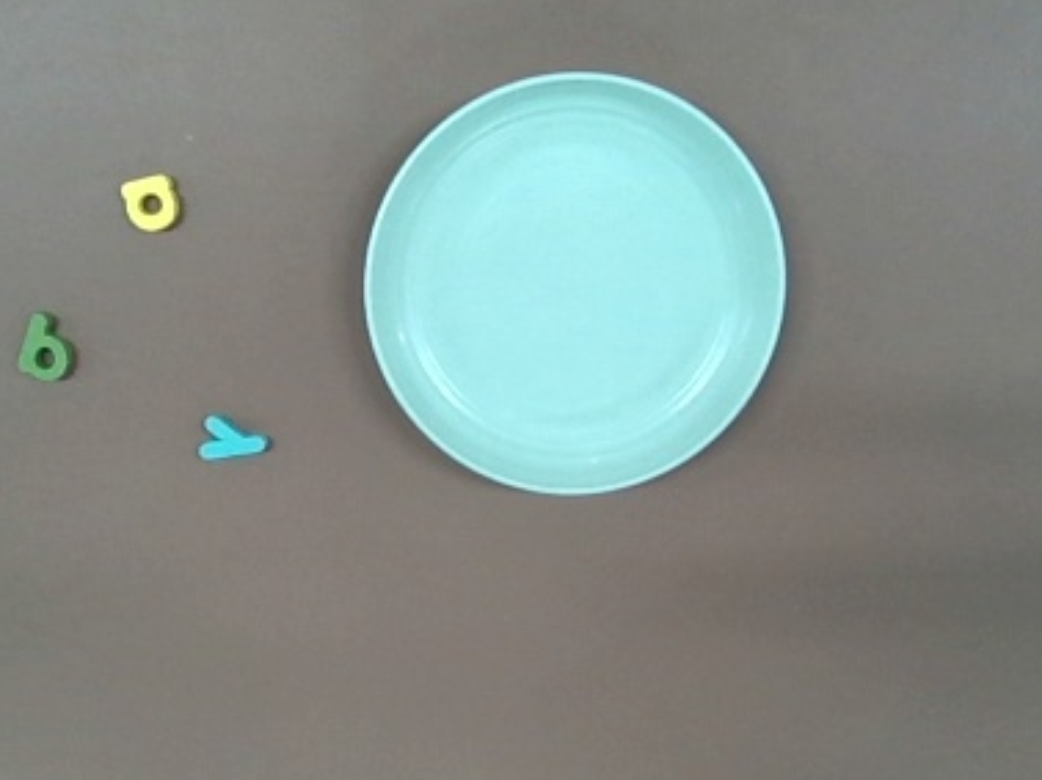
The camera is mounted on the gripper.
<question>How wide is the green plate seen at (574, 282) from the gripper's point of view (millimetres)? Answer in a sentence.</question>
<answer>The green plate seen at (574, 282) has a width of 198 millimeters.</answer>
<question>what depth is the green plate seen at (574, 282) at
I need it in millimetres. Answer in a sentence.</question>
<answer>The distance from the camera to the green plate seen at (574, 282) is 525 millimeters.</answer>
